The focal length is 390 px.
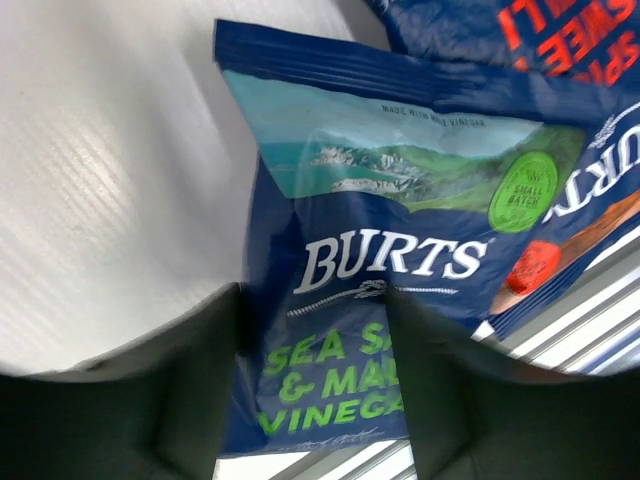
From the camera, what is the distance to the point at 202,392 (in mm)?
94

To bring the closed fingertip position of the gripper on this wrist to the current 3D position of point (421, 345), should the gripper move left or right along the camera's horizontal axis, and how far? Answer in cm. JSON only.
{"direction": "right", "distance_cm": 2.7}

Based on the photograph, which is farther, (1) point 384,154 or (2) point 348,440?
(2) point 348,440

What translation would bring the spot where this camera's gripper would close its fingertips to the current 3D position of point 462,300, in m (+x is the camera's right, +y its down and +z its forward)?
(0.061, 0.004, 0.013)

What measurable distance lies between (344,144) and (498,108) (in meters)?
0.058

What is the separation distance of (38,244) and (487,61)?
0.536 feet

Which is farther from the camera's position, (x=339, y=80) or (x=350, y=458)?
(x=350, y=458)

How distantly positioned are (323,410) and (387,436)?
0.159 ft

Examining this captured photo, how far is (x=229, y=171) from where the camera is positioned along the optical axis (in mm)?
144

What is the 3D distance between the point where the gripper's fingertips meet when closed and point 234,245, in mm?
38

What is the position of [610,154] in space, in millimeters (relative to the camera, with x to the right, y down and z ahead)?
(116, -36, 155)

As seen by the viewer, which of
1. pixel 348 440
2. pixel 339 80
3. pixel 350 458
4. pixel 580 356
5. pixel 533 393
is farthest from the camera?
pixel 580 356

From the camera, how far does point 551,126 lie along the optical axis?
0.131 m

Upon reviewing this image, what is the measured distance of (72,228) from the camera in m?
0.134

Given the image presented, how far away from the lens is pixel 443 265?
0.473 feet

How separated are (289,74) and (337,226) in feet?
0.143

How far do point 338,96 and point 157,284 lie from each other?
99 millimetres

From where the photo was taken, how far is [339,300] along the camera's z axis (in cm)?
13.5

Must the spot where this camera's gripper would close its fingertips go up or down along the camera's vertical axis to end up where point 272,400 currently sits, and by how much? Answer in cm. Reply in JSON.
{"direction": "down", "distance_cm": 3.9}

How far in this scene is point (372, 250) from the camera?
127 millimetres

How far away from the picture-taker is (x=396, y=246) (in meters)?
0.131

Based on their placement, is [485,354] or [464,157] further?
[464,157]

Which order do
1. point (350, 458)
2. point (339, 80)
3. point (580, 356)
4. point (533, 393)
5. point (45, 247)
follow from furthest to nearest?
point (580, 356)
point (350, 458)
point (45, 247)
point (339, 80)
point (533, 393)

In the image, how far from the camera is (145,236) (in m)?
0.143

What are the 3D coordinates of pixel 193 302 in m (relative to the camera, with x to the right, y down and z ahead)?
(-0.052, 0.024, 0.159)

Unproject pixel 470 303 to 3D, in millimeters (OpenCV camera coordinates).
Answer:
(63, 25, 165)

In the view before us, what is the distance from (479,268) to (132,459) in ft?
0.429
